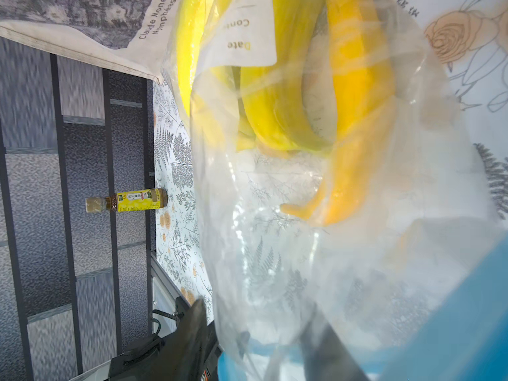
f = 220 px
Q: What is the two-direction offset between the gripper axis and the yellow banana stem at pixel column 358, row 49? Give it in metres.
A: 0.065 to the right, then 0.095 up
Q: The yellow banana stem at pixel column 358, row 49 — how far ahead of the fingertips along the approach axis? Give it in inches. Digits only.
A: 3.7
